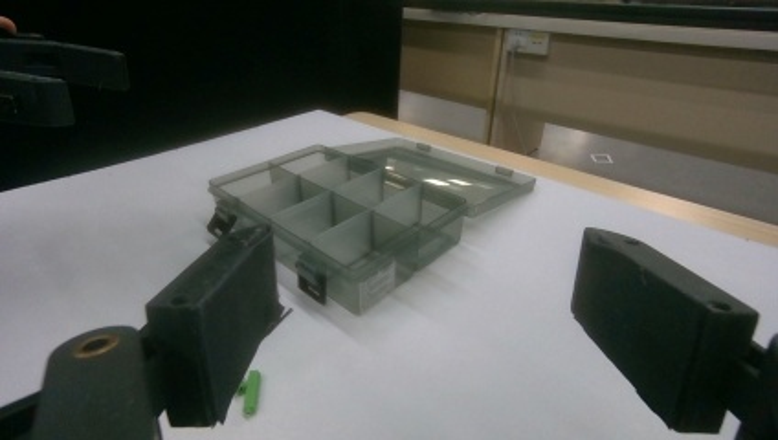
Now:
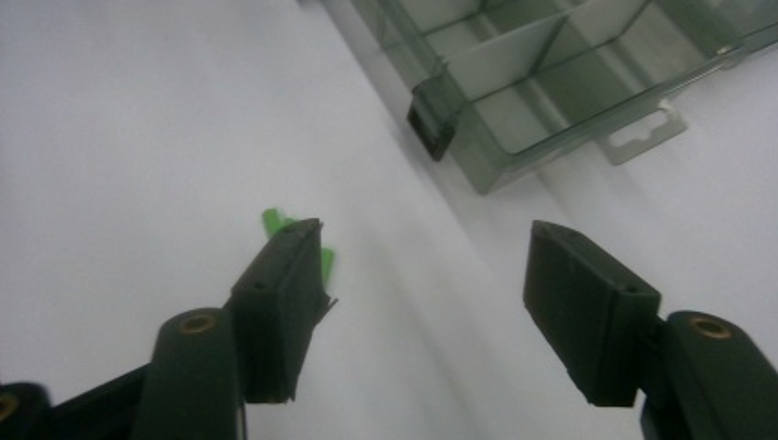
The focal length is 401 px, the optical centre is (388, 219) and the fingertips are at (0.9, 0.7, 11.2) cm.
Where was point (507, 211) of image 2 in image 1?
[380, 320]
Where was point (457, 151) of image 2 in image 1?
[333, 291]
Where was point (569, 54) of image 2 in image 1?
[393, 233]
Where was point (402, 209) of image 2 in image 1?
[307, 338]
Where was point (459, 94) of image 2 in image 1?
[319, 251]
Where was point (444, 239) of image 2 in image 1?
[340, 347]
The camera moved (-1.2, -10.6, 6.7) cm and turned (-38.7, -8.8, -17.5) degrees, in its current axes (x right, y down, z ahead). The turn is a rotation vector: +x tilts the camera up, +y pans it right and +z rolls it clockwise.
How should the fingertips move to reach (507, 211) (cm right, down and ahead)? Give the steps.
Match in image 1: (380, 320)
Lens distortion: small
Without the rotation = (380, 320) rotated by (38.7, 8.8, 17.5) degrees = (457, 42)
Shift in y = 42 - 211 = -169 px
Pixels from centre = 42 - 219 = -177 px
Depth = (focal length × move down - pixels from centre × move ahead) / shift = (401 × (-10.6) - (-177) × 6.7) / (-169) = (-4250.6 - (-1185.9)) / (-169) = -3064.7 / (-169) = 18.1 cm
Right of the camera = (x - centre x) × depth / focal length = (507 - 388) × 18.1 / 401 = 5.4 cm
Down from the camera = (y - centre y) × depth / focal length = (211 - 219) × 18.1 / 401 = -0.4 cm
From the fingertips = (right, down, depth) - fingertips = (5.4, -0.4, 18.1) - (0.9, 0.7, 11.2) = (4.5, -1.1, 6.9) cm
Between the fingers? no
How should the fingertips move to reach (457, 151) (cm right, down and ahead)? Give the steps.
Match in image 1: (333, 291)
Lens distortion: small
Without the rotation = (333, 291) rotated by (38.7, 8.8, 17.5) degrees = (418, -7)
Shift in y = -7 - 151 = -158 px
Pixels from centre = -7 - 219 = -226 px
Depth = (focal length × move down - pixels from centre × move ahead) / shift = (401 × (-10.6) - (-226) × 6.7) / (-158) = (-4250.6 - (-1514.2)) / (-158) = -2736.4 / (-158) = 17.3 cm
Right of the camera = (x - centre x) × depth / focal length = (457 - 388) × 17.3 / 401 = 3.0 cm
Down from the camera = (y - centre y) × depth / focal length = (151 - 219) × 17.3 / 401 = -2.9 cm
From the fingertips = (right, down, depth) - fingertips = (3.0, -2.9, 17.3) - (0.9, 0.7, 11.2) = (2.1, -3.6, 6.1) cm
Between the fingers? no
